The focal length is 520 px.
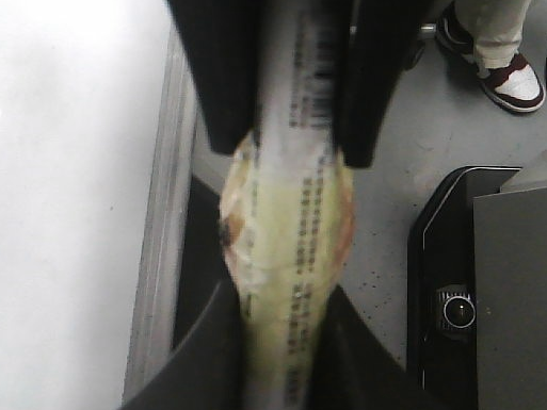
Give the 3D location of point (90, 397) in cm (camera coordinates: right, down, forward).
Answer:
(-7.7, 8.1, 23.1)

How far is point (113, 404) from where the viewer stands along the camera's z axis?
0.779 ft

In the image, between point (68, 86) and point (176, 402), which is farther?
point (68, 86)

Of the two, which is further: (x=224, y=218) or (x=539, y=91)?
(x=539, y=91)

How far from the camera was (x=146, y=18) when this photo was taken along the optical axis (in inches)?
10.45

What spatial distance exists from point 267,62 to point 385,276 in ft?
3.272

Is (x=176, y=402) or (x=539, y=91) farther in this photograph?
(x=539, y=91)

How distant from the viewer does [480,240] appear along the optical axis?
32.70 inches

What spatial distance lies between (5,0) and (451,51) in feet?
3.465

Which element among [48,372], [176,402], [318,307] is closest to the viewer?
[176,402]

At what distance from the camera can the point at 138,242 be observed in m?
0.251

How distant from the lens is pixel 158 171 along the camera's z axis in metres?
0.261

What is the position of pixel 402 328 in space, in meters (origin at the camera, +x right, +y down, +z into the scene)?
(0.245, 0.234, 1.017)

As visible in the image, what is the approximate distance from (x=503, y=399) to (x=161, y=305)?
25.00 inches

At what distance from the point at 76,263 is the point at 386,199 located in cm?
90.5

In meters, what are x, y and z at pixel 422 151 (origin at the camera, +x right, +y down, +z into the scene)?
(0.313, -0.112, 1.094)

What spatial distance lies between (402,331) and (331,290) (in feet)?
3.177

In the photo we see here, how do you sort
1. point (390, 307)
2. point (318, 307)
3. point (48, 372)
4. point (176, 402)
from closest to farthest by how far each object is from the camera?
1. point (176, 402)
2. point (318, 307)
3. point (48, 372)
4. point (390, 307)

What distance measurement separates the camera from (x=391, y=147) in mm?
1103

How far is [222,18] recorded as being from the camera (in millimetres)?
74

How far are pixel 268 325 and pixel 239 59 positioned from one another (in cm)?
4.9

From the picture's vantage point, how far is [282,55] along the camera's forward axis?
0.269 ft

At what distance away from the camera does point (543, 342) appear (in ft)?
2.088
